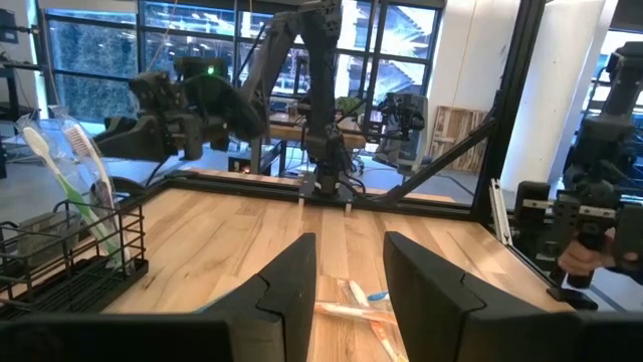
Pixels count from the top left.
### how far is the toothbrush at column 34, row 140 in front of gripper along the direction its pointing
0.225 metres

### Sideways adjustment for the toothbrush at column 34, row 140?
left by 0.304 metres

